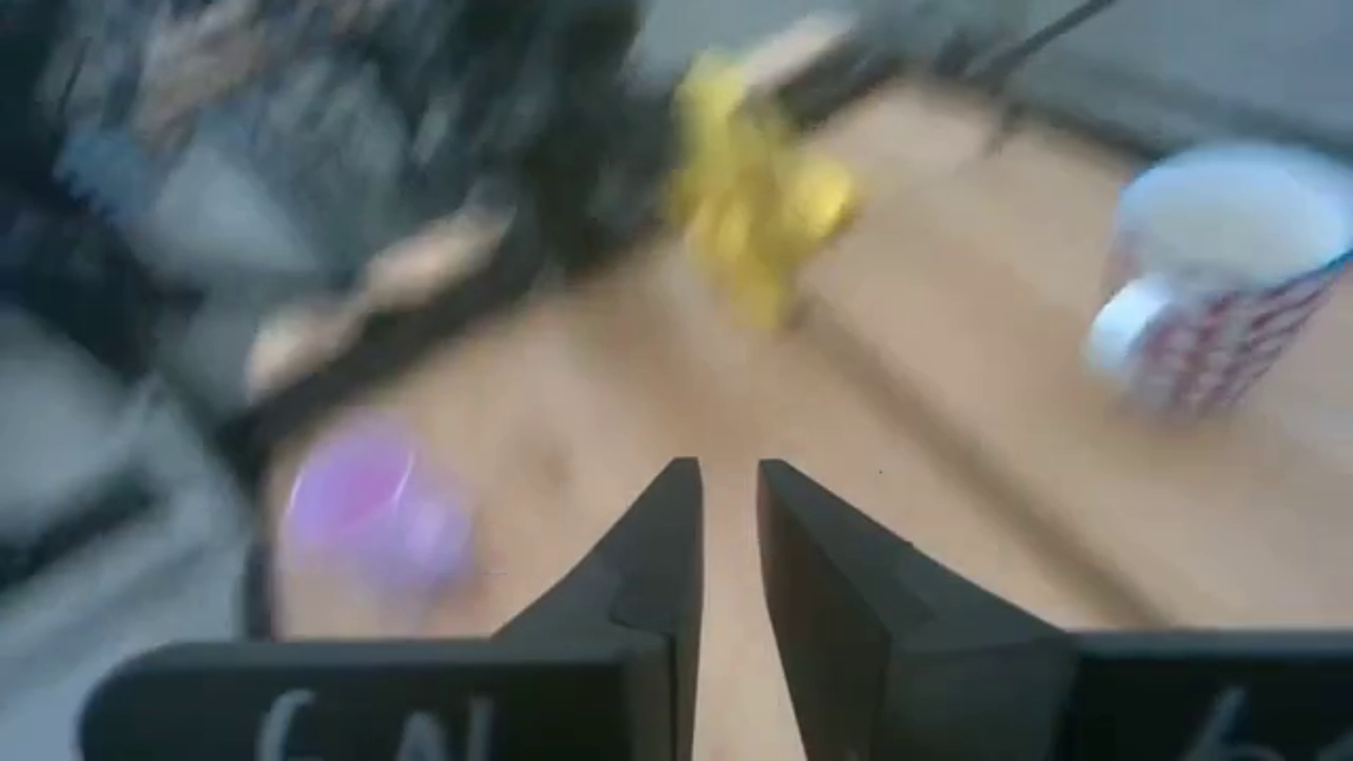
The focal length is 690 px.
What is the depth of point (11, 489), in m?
0.56
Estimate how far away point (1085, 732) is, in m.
0.04
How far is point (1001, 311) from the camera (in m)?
0.44
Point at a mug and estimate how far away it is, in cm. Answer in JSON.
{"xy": [1233, 225], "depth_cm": 29.5}
